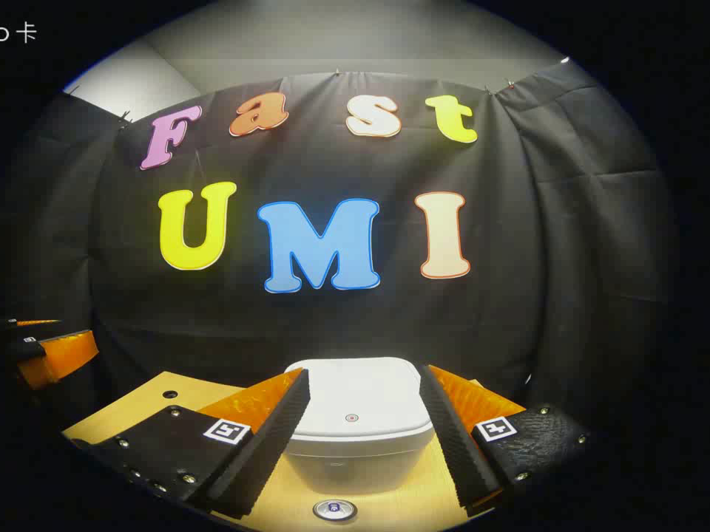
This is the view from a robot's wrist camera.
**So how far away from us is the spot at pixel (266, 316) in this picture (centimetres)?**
Estimated at 63.7 cm.

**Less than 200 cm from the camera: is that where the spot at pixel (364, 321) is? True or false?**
True

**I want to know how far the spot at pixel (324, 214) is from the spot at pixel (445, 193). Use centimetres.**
Looks like 37.9 cm.

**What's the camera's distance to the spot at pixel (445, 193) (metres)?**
The depth is 0.672 m.

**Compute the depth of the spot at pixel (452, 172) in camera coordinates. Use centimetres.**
Roughly 67.0 cm from the viewpoint.

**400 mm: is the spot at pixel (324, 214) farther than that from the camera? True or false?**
True

